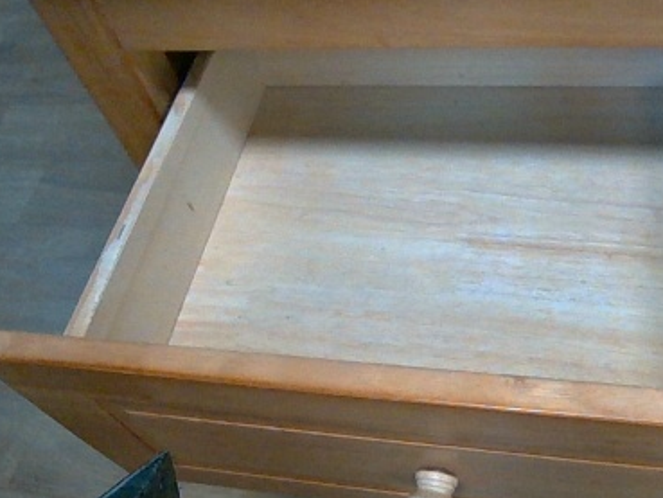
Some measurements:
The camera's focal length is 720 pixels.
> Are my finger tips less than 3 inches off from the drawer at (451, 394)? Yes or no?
no
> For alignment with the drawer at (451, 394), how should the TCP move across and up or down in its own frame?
0.4 inches to the right, 2.8 inches down
